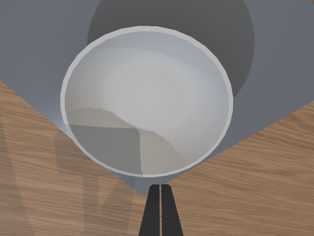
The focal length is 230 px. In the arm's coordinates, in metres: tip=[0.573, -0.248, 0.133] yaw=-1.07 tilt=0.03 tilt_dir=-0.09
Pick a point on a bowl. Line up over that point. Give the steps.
Bowl: pixel (146, 101)
Where the gripper would land: (157, 103)
Offset right in the picture ≈ -0.008 m
Offset up in the picture ≈ 0.002 m
Picture right, in the arm's axes = (cos(yaw), sin(yaw)) = (cos(-1.07), sin(-1.07)) = (0.480, -0.877)
Picture up, in the arm's axes = (-sin(yaw), cos(yaw)) = (0.877, 0.480)
Move = offset right × picture right + offset up × picture up = -0.008 × (0.480, -0.877) + 0.002 × (0.877, 0.480) = (-0.002, 0.008) m
Goal = tip + move = (0.573, -0.248) + (-0.002, 0.008) = (0.571, -0.240) m
Distance to move = √((-0.002)² + 0.008²) = 0.008 m
Lined up before moving (within 0.02 m)? 0.008 < 0.02, so yes
